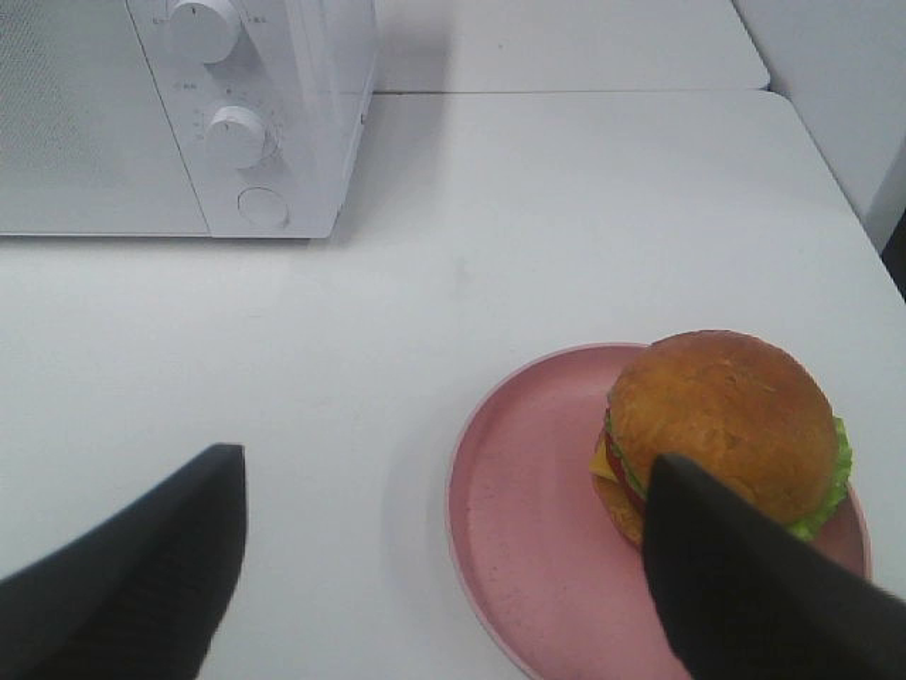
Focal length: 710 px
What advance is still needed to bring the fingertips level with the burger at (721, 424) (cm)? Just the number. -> 15.7
